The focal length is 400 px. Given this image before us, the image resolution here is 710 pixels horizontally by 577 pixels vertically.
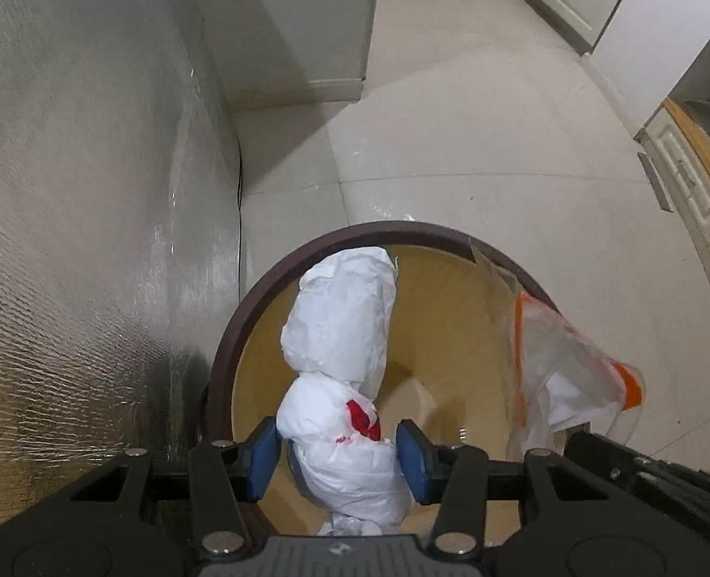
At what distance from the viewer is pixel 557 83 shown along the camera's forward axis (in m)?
1.199

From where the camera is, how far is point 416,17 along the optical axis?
126.8 cm

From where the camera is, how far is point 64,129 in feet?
0.596

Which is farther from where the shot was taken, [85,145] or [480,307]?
[480,307]

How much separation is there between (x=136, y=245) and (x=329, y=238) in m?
0.173

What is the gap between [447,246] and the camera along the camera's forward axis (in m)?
0.273

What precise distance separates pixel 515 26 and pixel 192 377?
6.018 ft

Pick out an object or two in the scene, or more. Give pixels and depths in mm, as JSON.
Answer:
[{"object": "round bin", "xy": [255, 309], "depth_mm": 232}]

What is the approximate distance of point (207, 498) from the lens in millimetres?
69

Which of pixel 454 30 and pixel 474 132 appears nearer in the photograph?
pixel 474 132

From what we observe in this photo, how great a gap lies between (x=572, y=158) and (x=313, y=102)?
0.782 m

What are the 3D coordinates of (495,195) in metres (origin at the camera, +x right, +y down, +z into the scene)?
(0.355, -0.243, 0.937)

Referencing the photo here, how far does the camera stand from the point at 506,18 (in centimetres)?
138.0

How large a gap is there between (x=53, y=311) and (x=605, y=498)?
0.243 metres

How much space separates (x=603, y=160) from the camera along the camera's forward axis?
1.060 meters

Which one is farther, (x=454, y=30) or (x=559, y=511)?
(x=454, y=30)

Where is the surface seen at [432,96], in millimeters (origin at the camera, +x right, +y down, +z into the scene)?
(232, -578, 1063)

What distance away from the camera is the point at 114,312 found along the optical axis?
9.59 inches
